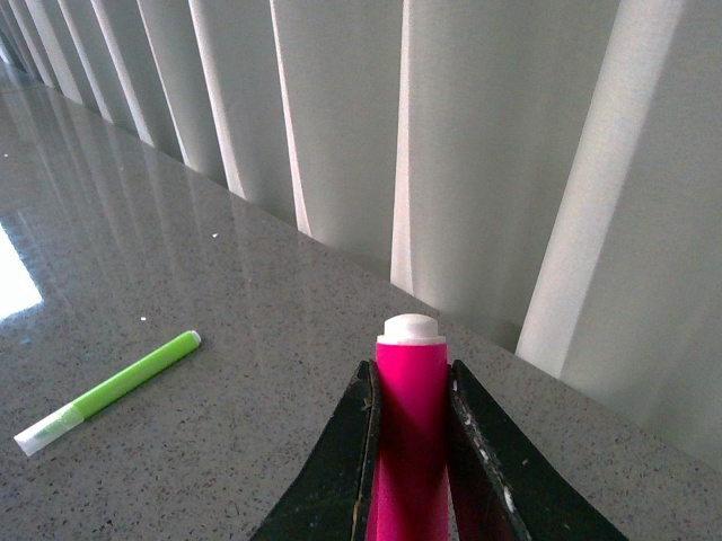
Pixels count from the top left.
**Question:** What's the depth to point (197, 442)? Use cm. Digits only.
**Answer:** 30.5

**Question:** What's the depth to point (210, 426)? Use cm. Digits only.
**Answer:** 31.5

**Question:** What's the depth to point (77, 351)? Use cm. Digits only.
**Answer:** 37.3

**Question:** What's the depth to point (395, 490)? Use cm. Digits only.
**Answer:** 8.7

